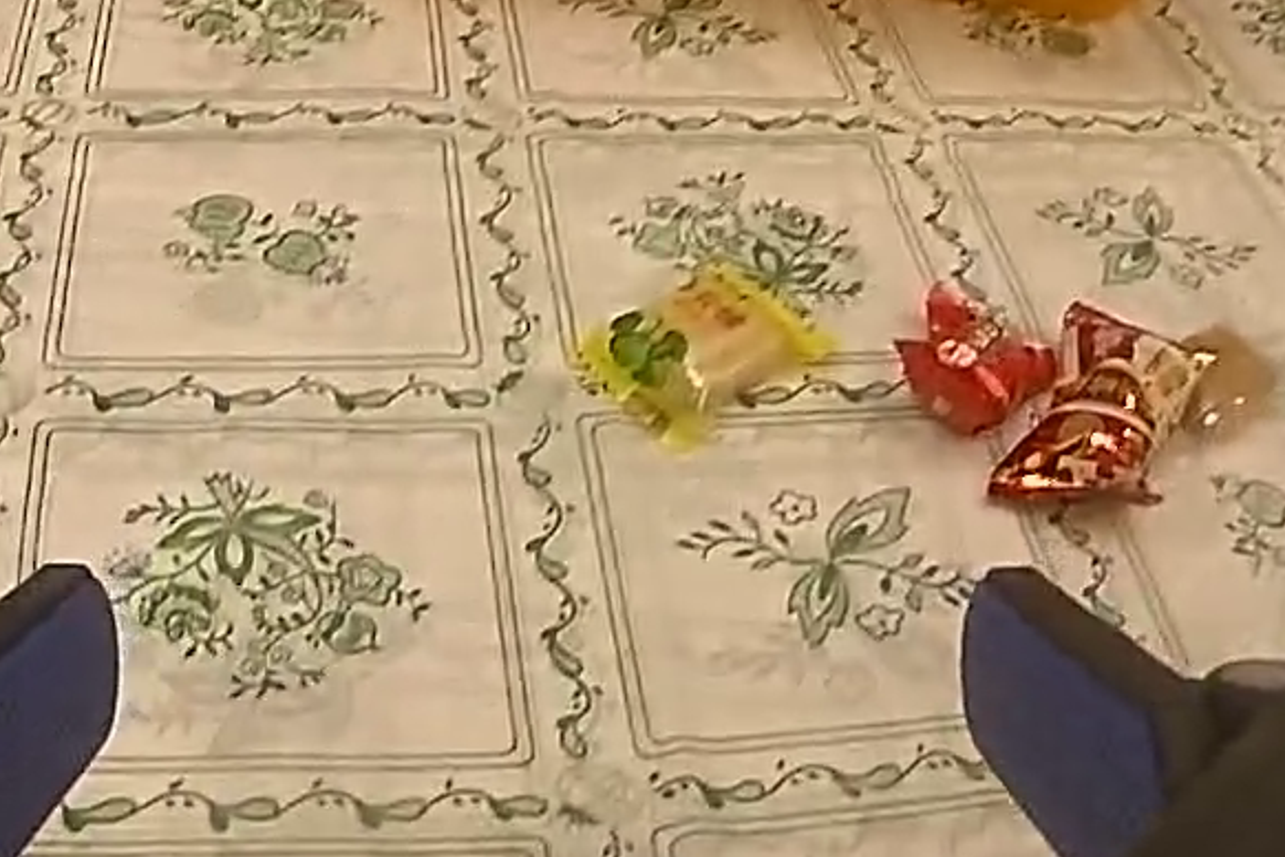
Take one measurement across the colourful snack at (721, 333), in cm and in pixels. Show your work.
Actual size ≈ 3.9 cm
Edges: (621, 404), (777, 295)
Size in pixels = √((777 - 621)² + (404 - 295)²) = 190 px
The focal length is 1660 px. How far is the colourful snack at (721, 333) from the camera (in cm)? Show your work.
Depth = focal length × actual size / size in pixels = 1660 × 3.9 / 190 = 34.1 cm
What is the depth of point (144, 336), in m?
0.317
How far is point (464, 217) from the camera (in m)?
0.354
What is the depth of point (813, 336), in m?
0.330
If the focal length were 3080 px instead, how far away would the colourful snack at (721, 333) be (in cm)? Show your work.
Depth = focal length × actual size / size in pixels = 3080 × 3.9 / 190 = 63.2 cm
